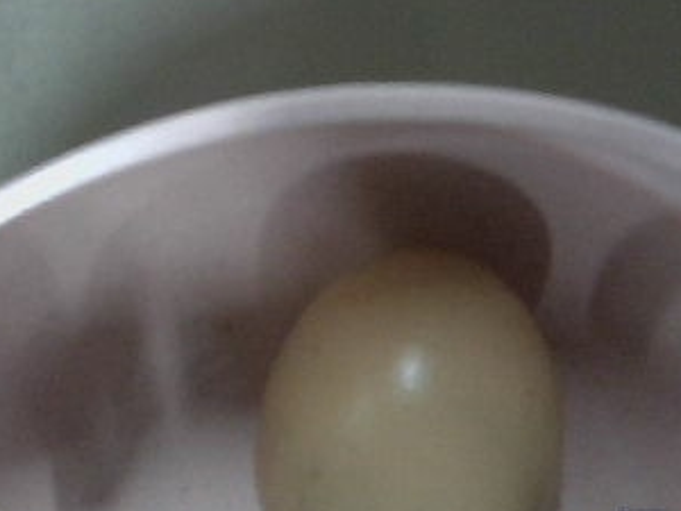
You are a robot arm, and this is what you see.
What's the z-distance of the spot at pixel (32, 466) from the camera? [millimetres] Roughly is fine. 161 mm.
The spot at pixel (414, 428) is it farther from camera than the spot at pixel (41, 198)? True or false? True.
What depth does the camera see the spot at pixel (62, 328) at? [millimetres] Roughly is fine. 154 mm.
What's the distance from my viewpoint to the spot at pixel (160, 76)? [millimetres] Roughly is fine. 158 mm.
Depth estimate for the spot at pixel (225, 210), please. [millimetres] Roughly is fine. 152 mm.
If I drew a straight line from the spot at pixel (225, 210) to the spot at pixel (41, 198), how long would it be? [millimetres] Roughly is fine. 58 mm.
